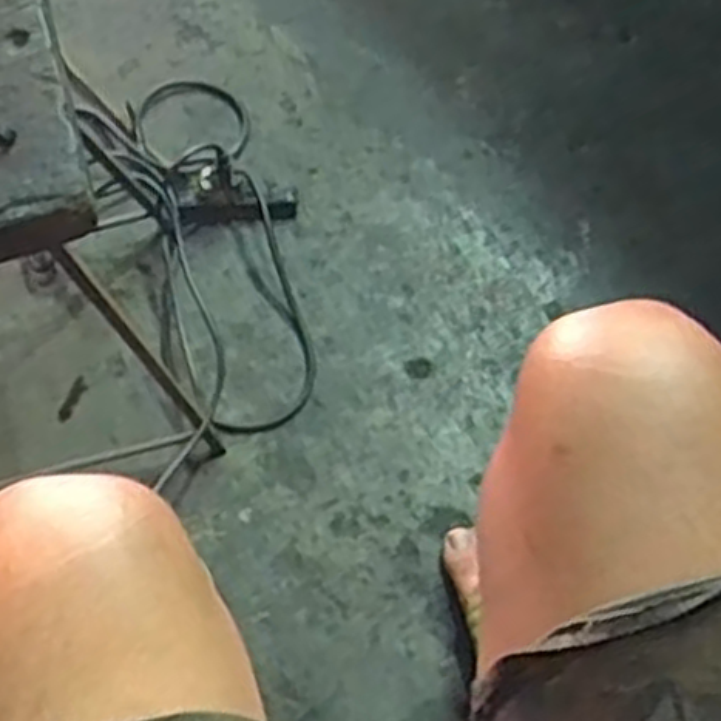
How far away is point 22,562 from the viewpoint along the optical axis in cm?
45.6

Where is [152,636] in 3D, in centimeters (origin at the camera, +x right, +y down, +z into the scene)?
(-8.9, 11.8, 45.7)

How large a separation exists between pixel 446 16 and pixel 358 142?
0.699ft

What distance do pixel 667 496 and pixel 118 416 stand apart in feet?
2.28

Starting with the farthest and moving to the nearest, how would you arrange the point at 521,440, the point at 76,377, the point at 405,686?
the point at 76,377
the point at 405,686
the point at 521,440

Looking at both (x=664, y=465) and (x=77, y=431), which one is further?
(x=77, y=431)

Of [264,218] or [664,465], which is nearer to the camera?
[664,465]

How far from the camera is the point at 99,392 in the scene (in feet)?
3.54

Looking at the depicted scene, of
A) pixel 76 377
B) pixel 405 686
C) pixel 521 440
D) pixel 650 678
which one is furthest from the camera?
pixel 76 377

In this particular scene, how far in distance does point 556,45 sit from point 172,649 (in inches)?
39.00

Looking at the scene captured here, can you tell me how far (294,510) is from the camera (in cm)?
104.3

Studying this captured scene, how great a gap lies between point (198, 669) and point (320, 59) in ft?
3.01

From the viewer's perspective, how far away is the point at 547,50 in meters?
1.25

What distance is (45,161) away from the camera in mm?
604

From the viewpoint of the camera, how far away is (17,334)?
3.628ft

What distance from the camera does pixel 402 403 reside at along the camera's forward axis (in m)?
1.08

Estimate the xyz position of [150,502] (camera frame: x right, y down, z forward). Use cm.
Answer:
(-9.7, 6.6, 49.3)

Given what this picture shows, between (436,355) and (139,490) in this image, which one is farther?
(436,355)

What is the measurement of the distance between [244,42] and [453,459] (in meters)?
0.56

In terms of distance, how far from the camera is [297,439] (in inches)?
42.03

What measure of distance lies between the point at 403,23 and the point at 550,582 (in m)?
0.92

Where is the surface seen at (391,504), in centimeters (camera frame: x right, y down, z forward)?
(3.0, 13.9, 104.0)

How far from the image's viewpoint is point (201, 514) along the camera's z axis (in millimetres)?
1044
